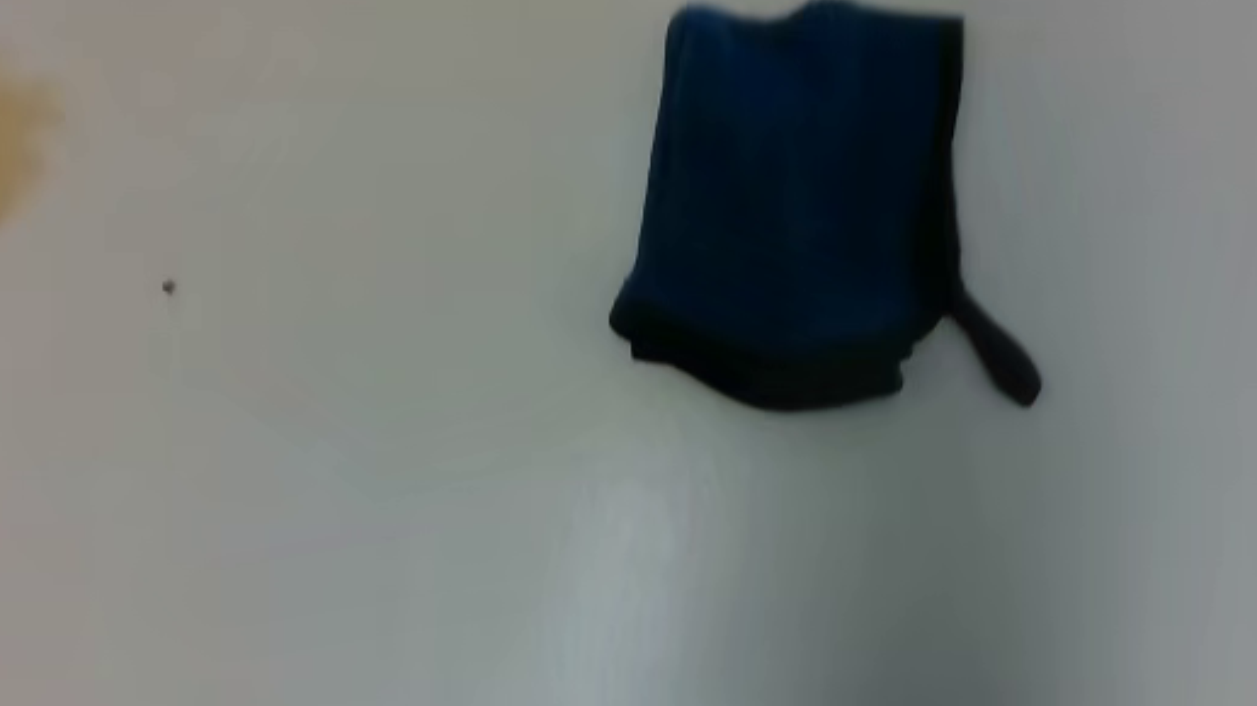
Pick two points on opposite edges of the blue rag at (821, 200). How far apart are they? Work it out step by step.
Real size ≈ 13.1 cm
Endpoints: (817, 1), (826, 406)
Apparent size = √((826 − 817)² + (406 − 1)²) = 405 px
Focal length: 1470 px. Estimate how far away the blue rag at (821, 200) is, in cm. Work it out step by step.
Distance from the camera = focal length × real size / apparent size = 1470 × 13.1 / 405 = 47.5 cm
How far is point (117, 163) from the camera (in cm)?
47.5
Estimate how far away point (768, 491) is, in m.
0.462
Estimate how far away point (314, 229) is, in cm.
47.3
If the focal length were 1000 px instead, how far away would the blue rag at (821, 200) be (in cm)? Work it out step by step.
Distance from the camera = focal length × real size / apparent size = 1000 × 13.1 / 405 = 32.3 cm
